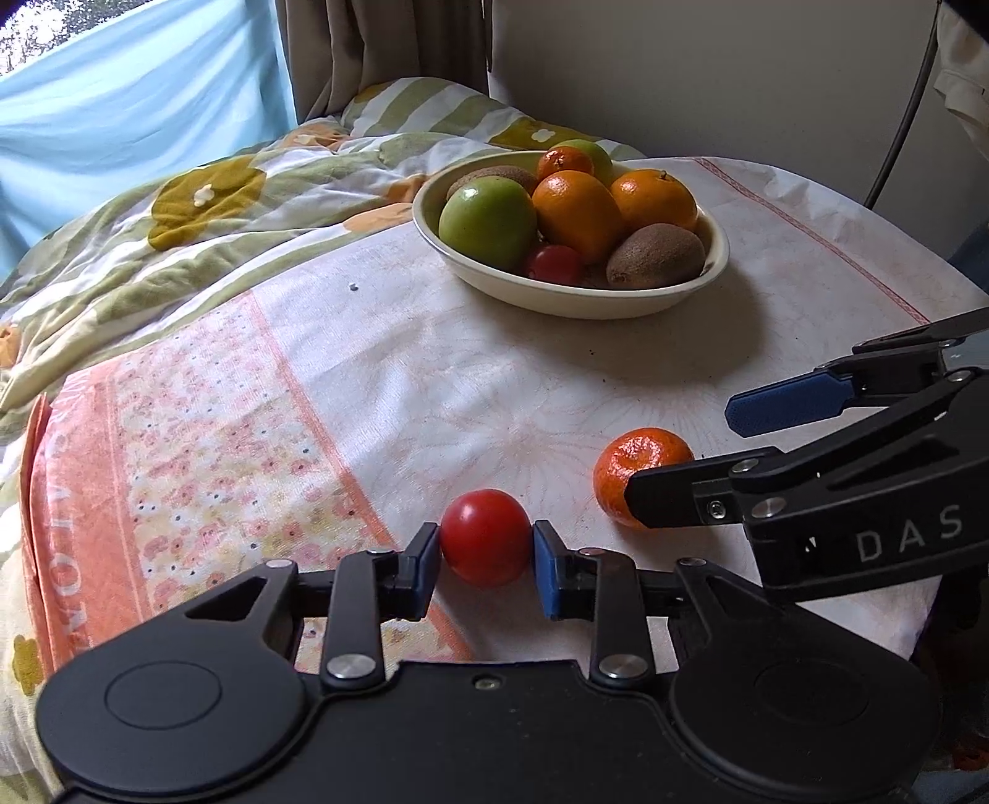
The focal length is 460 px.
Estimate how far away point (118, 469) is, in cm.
18.7
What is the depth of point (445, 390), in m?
0.217
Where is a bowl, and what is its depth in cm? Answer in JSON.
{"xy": [554, 300], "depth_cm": 21.8}
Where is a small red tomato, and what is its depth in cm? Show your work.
Location: (486, 531)
Endpoints: (481, 490), (490, 586)
Span in pixels = sqrt((490 - 481)^2 + (586 - 490)^2) = 96 px
Physical span ≈ 3.1 cm
Distance = focal length * physical span / span in pixels = 460 * 3.1 / 96 = 14.9 cm
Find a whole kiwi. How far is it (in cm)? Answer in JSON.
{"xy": [661, 255], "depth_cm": 21.9}
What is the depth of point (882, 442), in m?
0.067
